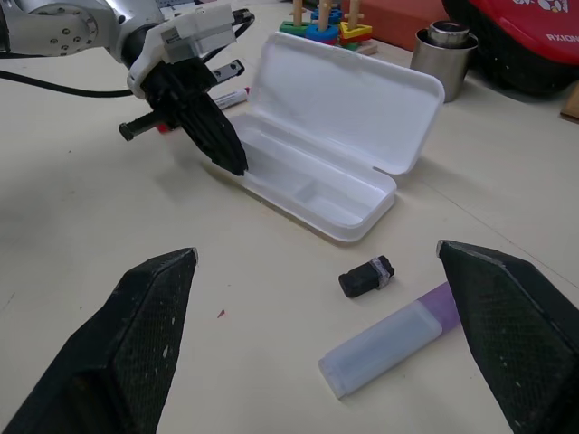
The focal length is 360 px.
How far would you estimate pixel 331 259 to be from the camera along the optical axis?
10.98 inches

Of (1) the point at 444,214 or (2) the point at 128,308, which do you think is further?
(1) the point at 444,214

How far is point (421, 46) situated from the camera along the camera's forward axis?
429 mm

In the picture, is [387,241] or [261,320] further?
[387,241]

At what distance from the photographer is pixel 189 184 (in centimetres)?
33.6

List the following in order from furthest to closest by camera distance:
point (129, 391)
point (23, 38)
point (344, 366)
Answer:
1. point (23, 38)
2. point (344, 366)
3. point (129, 391)

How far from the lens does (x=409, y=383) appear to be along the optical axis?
215 millimetres

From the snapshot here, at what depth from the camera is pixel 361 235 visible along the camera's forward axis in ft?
0.967

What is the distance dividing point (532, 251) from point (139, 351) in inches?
12.90

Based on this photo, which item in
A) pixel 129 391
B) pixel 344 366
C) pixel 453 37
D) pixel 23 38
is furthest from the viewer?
pixel 453 37

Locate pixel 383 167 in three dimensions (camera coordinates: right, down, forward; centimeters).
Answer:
(8.9, -4.7, 32.9)

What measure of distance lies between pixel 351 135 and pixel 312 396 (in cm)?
23.8

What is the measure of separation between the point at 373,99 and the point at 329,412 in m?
0.261

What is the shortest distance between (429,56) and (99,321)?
1.535 ft

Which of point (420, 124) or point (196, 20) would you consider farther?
point (420, 124)

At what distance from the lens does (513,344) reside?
70 millimetres

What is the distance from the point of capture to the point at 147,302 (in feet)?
0.225

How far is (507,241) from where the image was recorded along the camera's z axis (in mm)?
301

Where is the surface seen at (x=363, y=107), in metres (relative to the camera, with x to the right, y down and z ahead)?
(0.072, -0.105, 0.335)

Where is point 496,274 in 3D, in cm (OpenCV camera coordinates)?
(4.5, 1.2, 7.6)

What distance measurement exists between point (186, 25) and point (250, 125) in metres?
0.159

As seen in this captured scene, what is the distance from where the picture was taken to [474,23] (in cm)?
44.6

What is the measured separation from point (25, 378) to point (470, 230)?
1.140ft
